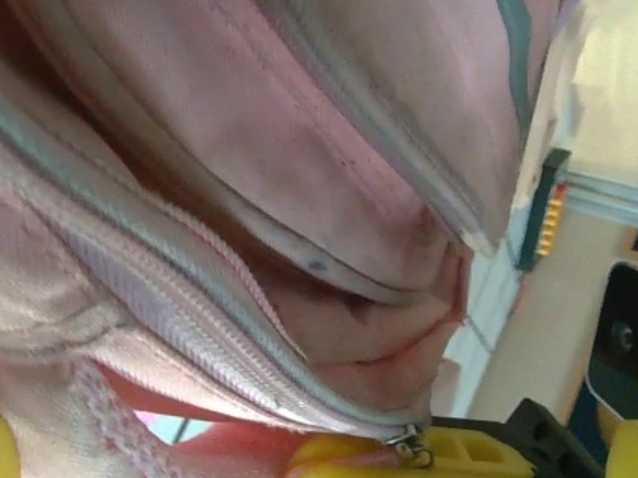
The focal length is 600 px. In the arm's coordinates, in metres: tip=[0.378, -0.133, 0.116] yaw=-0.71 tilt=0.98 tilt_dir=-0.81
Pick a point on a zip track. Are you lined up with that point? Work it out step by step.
Zip track: at (212, 325)
Where the gripper would land, going straight down: (220, 398)
Gap right in the picture ≈ -0.001 m
Gap up in the picture ≈ 0.016 m
Picture right, in the arm's axes = (cos(yaw), sin(yaw)) = (cos(-0.71), sin(-0.71)) = (0.758, -0.652)
Picture up, in the arm's axes = (-sin(yaw), cos(yaw)) = (0.652, 0.758)
Move = gap right · picture right + gap up · picture up = -0.001 · (0.758, -0.652) + 0.016 · (0.652, 0.758) = (0.010, 0.013) m
New position = tip + move = (0.378, -0.133) + (0.010, 0.013) = (0.388, -0.120) m
Distance to move = √(0.010² + 0.013²) = 0.016 m
Lined up (within 0.02 m)? 0.016 < 0.02, so yes
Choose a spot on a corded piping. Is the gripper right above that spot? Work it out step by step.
Corded piping: at (144, 468)
Where the gripper would land, going straight down: (220, 398)
Gap right in the picture ≈ -0.009 m
Gap up in the picture ≈ -0.021 m
Picture right, in the arm's axes = (cos(yaw), sin(yaw)) = (cos(-0.71), sin(-0.71)) = (0.758, -0.652)
Picture up, in the arm's axes = (-sin(yaw), cos(yaw)) = (0.652, 0.758)
Move = gap right · picture right + gap up · picture up = -0.009 · (0.758, -0.652) + (-0.021) · (0.652, 0.758) = (-0.021, -0.010) m
New position = tip + move = (0.378, -0.133) + (-0.021, -0.010) = (0.357, -0.143) m
Distance to move = √((-0.021)² + (-0.010)²) = 0.023 m
Lined up (within 0.02 m)? 0.023 ≥ 0.02, so no
